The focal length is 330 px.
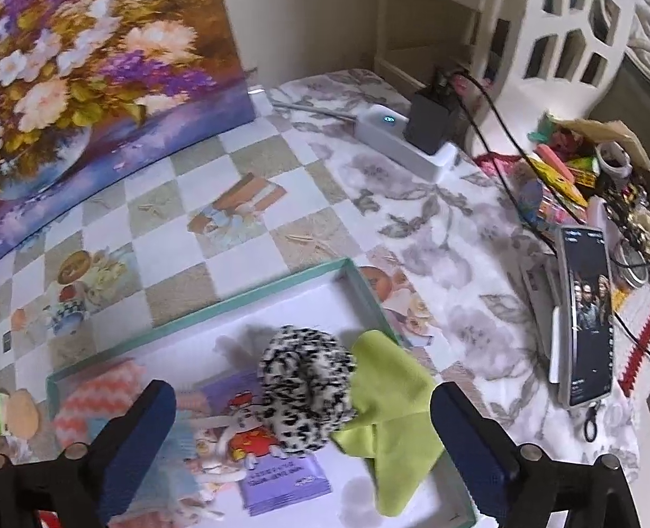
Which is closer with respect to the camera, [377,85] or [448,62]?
[377,85]

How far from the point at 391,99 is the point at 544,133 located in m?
0.245

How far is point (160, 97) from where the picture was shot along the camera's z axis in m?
0.311

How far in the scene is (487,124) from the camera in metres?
0.325

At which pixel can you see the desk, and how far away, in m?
(242,256), 0.290 m

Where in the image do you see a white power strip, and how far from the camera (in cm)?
(400, 139), 33.2 cm

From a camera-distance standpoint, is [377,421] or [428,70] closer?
[377,421]

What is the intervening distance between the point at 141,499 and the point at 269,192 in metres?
0.293

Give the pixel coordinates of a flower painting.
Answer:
[30,92]

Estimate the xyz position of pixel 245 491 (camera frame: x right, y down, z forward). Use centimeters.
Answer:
(-5.2, 15.4, 17.6)

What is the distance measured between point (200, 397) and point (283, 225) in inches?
6.91

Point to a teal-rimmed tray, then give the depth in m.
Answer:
(350, 282), 0.271 m

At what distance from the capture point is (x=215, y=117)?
36.0cm

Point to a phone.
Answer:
(586, 319)

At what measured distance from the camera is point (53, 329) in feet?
0.811

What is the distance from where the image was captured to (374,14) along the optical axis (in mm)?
423

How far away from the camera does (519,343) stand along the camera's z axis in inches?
9.77

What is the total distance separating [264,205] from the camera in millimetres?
318

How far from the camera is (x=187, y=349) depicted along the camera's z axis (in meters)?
0.243

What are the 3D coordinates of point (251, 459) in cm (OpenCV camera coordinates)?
(-4.7, 12.8, 18.2)

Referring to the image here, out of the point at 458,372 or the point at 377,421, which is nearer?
the point at 377,421

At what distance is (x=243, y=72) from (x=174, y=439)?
38.9 centimetres
